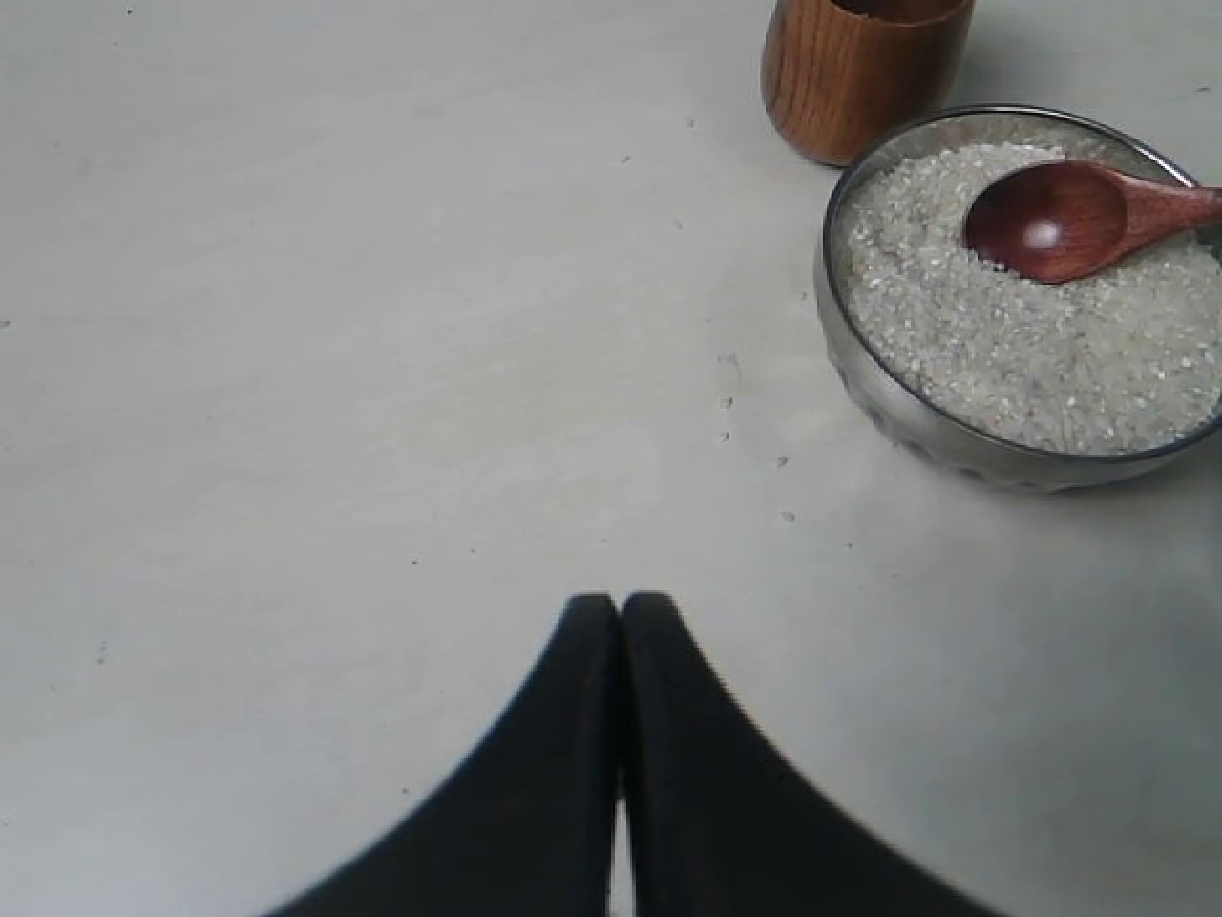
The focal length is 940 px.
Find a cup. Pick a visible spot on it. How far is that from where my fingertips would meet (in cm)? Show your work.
Where the fingertips would meet: at (620, 666), depth: about 12.0 cm
Cup: at (854, 67), depth: about 35.1 cm
Forward = object depth - fingertip depth = 35.1 - 12.0 = 23.1 cm
Right of the fingertips: about 9.0 cm
Down from the fingertips: about -16.1 cm
Straight-line distance = sqrt(forward^2 + right^2 + down^2) = sqrt(23.1^2 + 9.0^2 + (-16.1)^2) = 29.6 cm
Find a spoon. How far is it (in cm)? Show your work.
Location: (1054, 220)
Opposite edges: (1093, 165), (1093, 272)
Size in the image = 272 - 165 = 107 px
True size: about 3.5 cm
Distance = focal length * true size / size in the image = 940 * 3.5 / 107 = 30.7 cm
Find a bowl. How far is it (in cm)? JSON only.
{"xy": [898, 409], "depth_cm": 28.8}
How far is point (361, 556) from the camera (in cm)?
31.8
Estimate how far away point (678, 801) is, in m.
0.072
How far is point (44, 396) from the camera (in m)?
0.343
